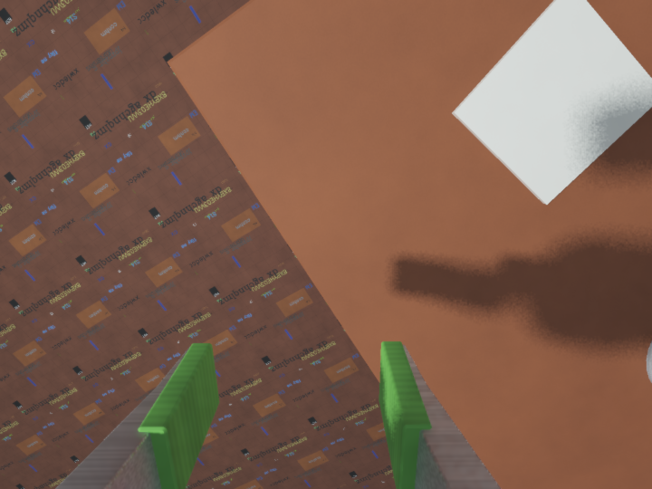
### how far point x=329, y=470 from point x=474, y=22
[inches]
60.9

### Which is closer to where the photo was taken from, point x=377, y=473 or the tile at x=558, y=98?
tile at x=558, y=98

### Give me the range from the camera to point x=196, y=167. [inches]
40.1

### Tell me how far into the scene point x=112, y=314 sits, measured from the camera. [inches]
46.2

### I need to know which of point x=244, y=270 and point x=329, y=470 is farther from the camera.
point x=329, y=470

